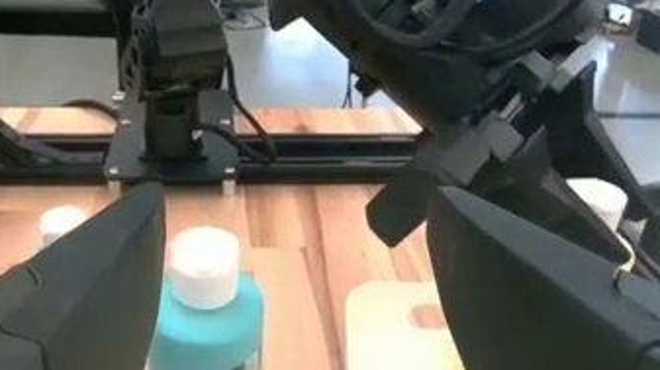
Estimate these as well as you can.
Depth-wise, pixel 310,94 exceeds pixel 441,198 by 3.008 m.
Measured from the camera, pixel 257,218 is 0.565 m away.
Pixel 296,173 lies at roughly 0.621 m from the camera.
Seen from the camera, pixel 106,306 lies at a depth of 0.071 m.
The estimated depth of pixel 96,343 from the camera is 0.069 m.
